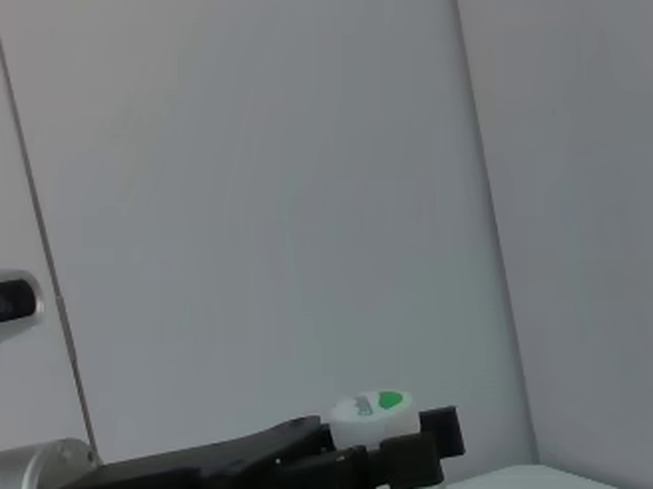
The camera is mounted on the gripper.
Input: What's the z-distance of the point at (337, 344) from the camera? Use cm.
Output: approx. 93.3 cm
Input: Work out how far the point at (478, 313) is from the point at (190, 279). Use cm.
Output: approx. 24.0 cm
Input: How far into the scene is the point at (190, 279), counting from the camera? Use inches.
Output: approx. 35.1 in
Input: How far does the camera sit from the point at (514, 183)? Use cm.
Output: approx. 92.5 cm
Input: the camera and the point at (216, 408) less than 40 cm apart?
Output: no
